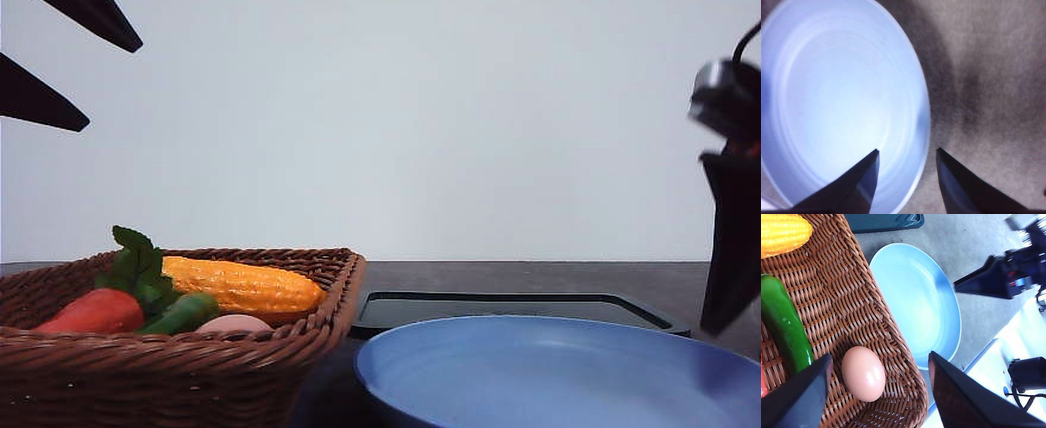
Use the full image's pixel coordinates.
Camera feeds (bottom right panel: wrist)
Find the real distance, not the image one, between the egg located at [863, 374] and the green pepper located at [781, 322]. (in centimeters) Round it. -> 9 cm
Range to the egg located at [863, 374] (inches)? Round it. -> 10 in
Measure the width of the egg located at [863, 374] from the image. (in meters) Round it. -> 0.05 m
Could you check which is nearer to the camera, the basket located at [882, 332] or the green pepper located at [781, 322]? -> the green pepper
